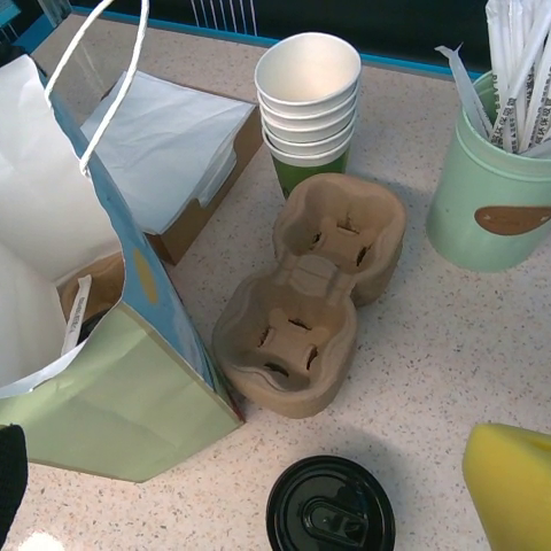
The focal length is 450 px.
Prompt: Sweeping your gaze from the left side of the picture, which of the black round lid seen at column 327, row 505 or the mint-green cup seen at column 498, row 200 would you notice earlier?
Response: the black round lid

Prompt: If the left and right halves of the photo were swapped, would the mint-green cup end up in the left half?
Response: yes

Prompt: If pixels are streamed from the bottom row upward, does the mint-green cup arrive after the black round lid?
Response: yes

